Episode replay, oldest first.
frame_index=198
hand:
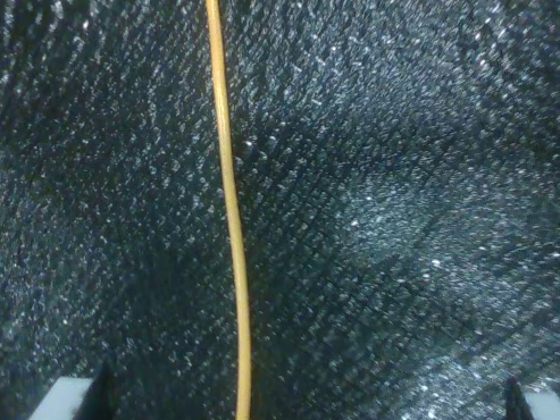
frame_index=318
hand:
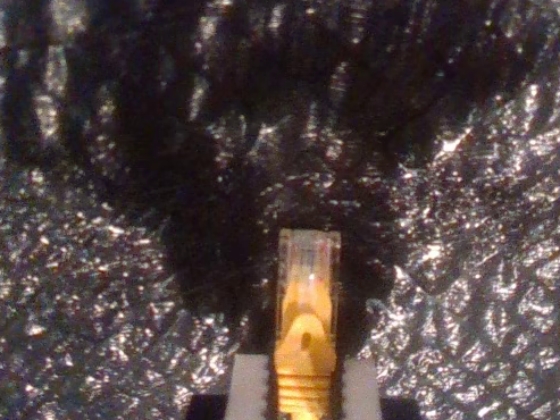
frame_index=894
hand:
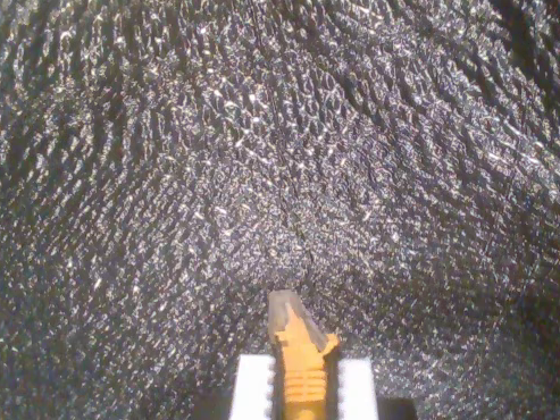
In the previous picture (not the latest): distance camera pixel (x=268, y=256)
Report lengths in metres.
0.140
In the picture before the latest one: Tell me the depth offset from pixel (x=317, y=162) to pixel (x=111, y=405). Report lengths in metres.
0.029
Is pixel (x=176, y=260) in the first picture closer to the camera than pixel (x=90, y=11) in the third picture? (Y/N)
Y
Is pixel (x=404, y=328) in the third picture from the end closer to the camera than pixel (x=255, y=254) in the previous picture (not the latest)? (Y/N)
N
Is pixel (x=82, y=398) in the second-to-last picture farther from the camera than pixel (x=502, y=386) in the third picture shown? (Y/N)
N
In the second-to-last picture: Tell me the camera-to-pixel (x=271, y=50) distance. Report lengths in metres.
0.118
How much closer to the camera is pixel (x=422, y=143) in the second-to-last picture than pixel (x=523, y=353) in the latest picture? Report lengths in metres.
0.233
